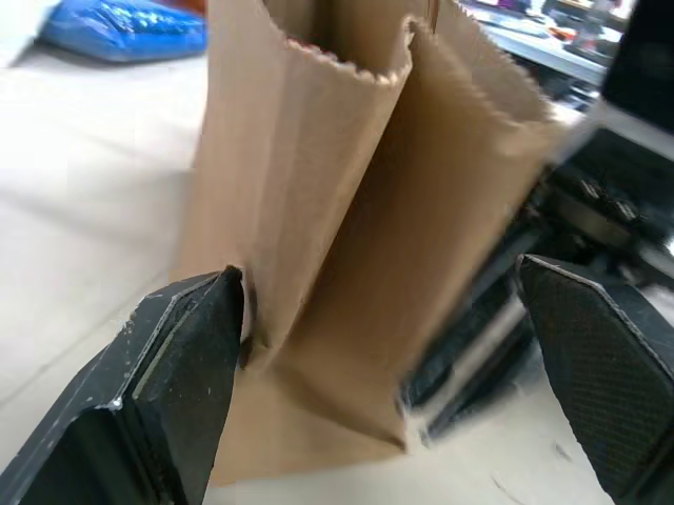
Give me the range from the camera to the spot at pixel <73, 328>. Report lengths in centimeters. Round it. 17
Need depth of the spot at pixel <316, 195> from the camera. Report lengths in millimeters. 68
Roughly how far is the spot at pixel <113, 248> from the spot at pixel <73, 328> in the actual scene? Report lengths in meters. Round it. 0.05
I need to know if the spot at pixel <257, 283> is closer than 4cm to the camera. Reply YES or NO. NO
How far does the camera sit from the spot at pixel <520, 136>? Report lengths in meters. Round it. 0.07
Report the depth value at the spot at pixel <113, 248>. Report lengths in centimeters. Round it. 21
